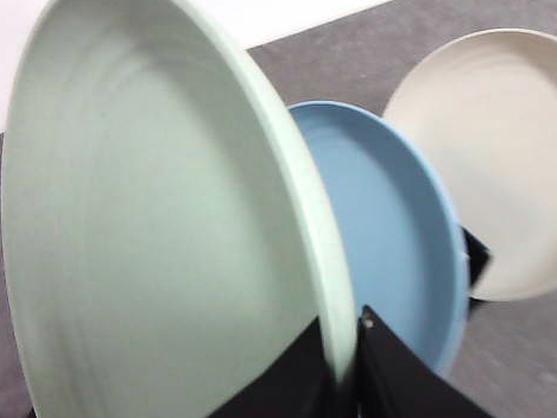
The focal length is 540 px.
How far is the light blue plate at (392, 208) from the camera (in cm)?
29.0
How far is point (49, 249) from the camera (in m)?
0.215
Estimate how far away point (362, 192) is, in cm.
32.0
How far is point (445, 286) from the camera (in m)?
0.272
